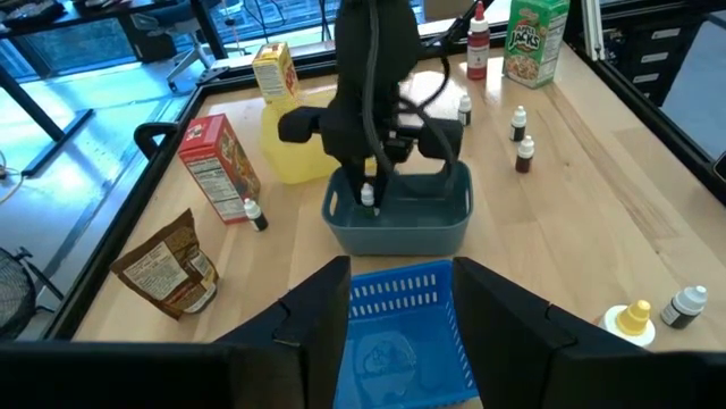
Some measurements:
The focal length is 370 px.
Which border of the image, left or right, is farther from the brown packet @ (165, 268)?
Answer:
Right.
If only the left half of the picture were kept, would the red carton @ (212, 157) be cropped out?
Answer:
No.
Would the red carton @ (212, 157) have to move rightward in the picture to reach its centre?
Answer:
Yes.
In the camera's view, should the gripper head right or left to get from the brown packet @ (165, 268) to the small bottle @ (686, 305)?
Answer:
Right.
